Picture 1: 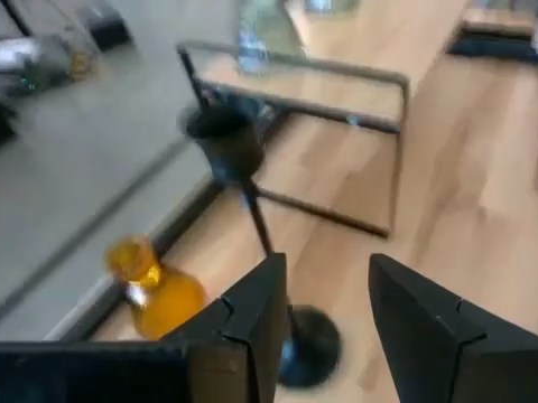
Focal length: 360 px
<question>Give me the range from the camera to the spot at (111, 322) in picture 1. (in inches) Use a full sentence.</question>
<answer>The spot at (111, 322) in picture 1 sits 13.9 inches from the camera.</answer>
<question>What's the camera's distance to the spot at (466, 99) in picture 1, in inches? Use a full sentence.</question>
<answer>The spot at (466, 99) in picture 1 is at a depth of 19.9 inches.</answer>
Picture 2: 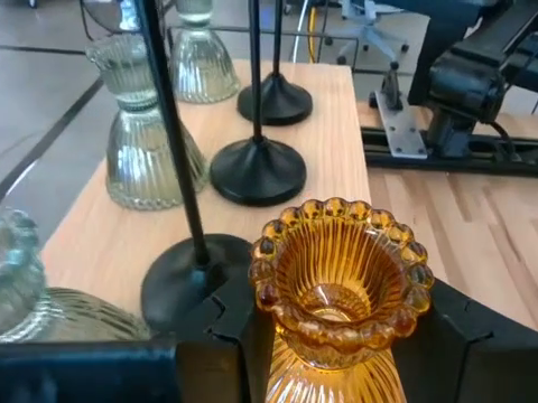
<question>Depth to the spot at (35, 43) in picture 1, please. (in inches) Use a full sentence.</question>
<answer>The spot at (35, 43) in picture 1 sits 119.9 inches from the camera.</answer>
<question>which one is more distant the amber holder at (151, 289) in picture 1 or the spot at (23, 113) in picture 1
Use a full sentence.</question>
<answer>As for the amber holder at (151, 289) in picture 1 and the spot at (23, 113) in picture 1, the farther away is the spot at (23, 113) in picture 1.</answer>
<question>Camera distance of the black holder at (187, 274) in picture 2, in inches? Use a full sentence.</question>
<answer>The scene depth at the black holder at (187, 274) in picture 2 is 7.0 inches.</answer>
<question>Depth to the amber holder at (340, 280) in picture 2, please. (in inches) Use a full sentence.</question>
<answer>From where the picture was taken, the amber holder at (340, 280) in picture 2 is about 3.9 inches away.</answer>
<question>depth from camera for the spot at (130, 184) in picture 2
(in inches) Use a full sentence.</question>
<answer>As far as I can tell, the spot at (130, 184) in picture 2 is 9.3 inches from the camera.</answer>
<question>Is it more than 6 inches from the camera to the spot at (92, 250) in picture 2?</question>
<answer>yes</answer>
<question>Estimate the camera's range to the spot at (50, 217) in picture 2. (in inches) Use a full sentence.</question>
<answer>Along the camera's viewing axis, the spot at (50, 217) in picture 2 is 61.6 inches out.</answer>
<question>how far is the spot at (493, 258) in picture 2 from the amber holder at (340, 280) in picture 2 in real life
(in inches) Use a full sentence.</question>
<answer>A string stretched from the amber holder at (340, 280) in picture 2 to the spot at (493, 258) in picture 2 would measure 14.8 inches.</answer>
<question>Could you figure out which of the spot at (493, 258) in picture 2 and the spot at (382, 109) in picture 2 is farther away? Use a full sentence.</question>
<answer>For the spot at (493, 258) in picture 2 versus the spot at (382, 109) in picture 2, the deeper object is the spot at (382, 109) in picture 2.</answer>
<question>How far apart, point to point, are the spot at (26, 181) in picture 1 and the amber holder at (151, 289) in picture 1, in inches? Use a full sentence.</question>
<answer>In the real scene, the spot at (26, 181) in picture 1 and the amber holder at (151, 289) in picture 1 are separated by 82.0 inches, point to point.</answer>
